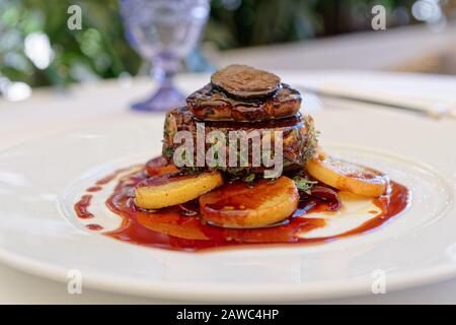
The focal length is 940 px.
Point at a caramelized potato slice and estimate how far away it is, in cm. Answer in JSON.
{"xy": [250, 203], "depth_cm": 44.0}
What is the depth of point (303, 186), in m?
0.478
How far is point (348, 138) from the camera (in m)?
0.572
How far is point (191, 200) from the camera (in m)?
0.470
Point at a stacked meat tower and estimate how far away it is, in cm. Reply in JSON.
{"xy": [246, 114], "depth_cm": 46.8}
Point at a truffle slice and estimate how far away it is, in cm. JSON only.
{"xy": [245, 81], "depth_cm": 47.5}
